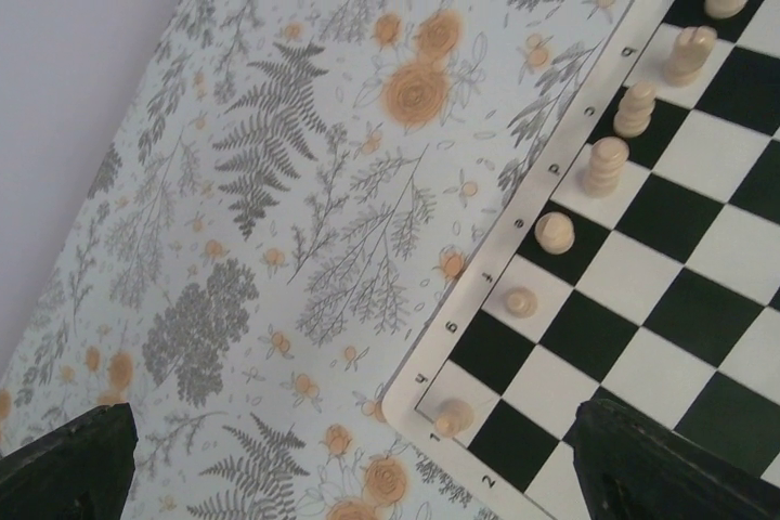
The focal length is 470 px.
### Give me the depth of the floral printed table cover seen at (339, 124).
33.9 cm.

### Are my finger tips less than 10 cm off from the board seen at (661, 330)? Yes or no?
No.

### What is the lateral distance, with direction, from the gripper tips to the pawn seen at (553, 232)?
9.5 cm right.

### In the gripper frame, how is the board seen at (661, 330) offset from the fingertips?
16.0 cm right, 6.3 cm down and 13.2 cm forward.

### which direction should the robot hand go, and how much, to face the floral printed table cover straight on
0.8 cm left and 1.7 cm up.

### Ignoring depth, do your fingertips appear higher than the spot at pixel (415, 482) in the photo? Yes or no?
Yes.

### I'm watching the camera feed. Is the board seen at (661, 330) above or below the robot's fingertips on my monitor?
Above.

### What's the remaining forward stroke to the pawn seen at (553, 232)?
13.3 cm.

